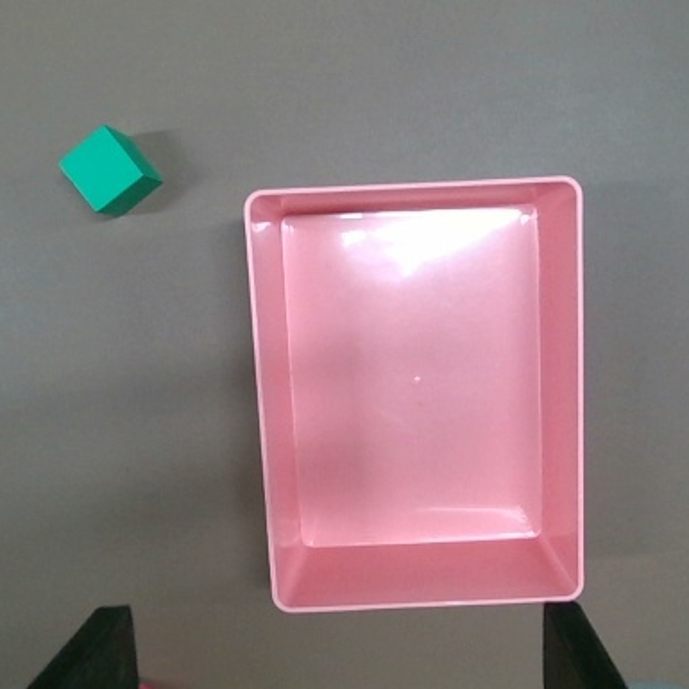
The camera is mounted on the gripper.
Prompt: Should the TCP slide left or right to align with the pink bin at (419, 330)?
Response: right

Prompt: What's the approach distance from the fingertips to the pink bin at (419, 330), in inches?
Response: 17

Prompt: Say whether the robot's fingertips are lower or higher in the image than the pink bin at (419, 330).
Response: lower

